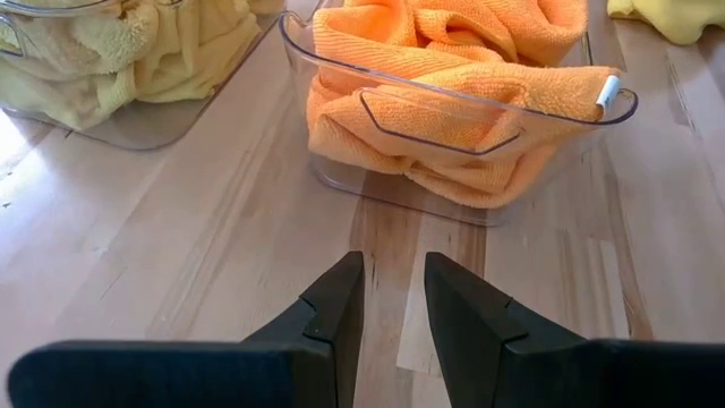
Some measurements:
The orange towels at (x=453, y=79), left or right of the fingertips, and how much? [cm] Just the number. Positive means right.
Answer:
+2.6
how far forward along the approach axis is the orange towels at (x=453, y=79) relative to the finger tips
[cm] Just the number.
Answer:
6.1
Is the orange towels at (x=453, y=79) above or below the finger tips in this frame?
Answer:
above
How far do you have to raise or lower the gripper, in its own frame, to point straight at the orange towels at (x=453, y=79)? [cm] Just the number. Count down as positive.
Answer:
-5.3
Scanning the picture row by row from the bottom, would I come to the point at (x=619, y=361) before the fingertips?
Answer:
yes
